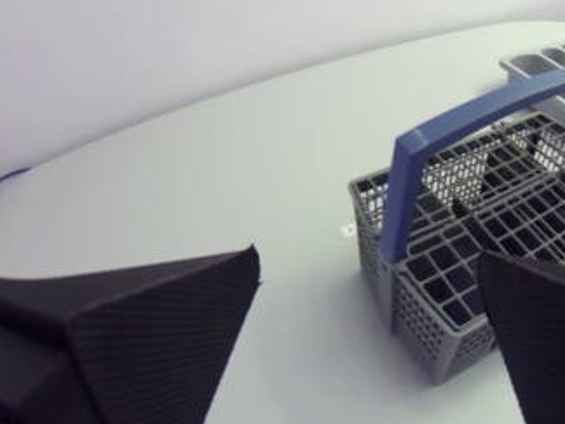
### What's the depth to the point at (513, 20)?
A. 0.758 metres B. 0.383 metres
A.

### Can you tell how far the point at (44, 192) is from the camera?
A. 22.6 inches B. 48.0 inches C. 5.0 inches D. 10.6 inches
A.

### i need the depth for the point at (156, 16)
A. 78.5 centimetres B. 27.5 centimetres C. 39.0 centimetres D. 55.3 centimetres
D.

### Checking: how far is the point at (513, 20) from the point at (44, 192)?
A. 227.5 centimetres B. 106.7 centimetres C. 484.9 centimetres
B.

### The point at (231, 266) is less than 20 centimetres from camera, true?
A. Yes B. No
A.

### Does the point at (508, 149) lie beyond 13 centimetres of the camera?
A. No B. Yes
B.

